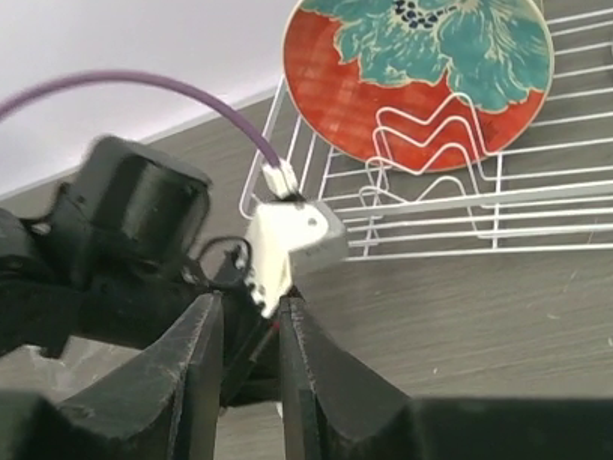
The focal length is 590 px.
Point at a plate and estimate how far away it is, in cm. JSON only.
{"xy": [400, 29], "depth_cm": 47.1}
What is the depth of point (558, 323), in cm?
43.2
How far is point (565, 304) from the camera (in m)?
0.44
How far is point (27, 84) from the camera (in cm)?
82.8
